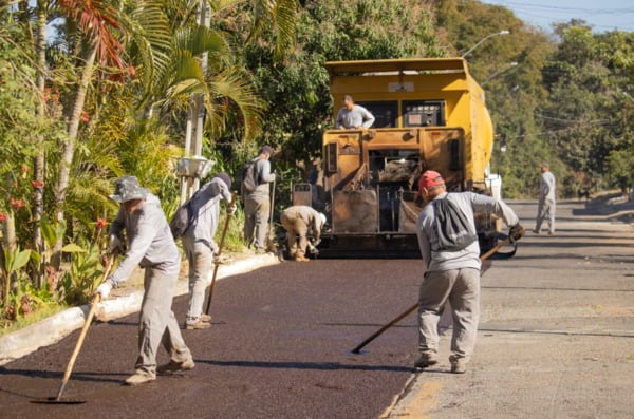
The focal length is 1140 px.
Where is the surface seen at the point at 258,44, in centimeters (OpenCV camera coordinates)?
(-124, -349, 2423)

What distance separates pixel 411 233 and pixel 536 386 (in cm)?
1140

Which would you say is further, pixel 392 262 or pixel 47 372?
pixel 392 262

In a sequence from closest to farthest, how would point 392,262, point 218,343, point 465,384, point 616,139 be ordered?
1. point 465,384
2. point 218,343
3. point 392,262
4. point 616,139

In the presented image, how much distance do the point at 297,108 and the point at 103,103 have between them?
10850 mm

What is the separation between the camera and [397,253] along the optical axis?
2059 cm

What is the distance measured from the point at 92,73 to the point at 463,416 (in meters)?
7.29

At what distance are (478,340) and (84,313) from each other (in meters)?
3.98

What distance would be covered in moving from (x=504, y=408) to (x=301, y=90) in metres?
17.2

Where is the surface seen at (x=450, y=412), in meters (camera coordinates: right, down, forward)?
(0.85, 1.29, 7.29)

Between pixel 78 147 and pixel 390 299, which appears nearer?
pixel 78 147

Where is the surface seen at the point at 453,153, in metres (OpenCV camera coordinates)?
(2.40, -0.98, 20.06)

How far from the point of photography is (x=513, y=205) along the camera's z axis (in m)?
59.3

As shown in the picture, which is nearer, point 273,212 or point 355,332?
point 355,332

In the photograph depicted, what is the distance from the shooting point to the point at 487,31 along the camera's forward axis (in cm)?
7119

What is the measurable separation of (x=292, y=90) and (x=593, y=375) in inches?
644

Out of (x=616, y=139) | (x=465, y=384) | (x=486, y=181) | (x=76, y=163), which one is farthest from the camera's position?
(x=616, y=139)

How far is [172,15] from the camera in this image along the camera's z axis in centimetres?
1659

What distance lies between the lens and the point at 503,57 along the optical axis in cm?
7738

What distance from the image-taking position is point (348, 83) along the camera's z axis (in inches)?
846

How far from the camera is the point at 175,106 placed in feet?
58.7

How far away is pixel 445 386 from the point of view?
8.13 m

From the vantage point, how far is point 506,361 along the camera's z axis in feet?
29.9
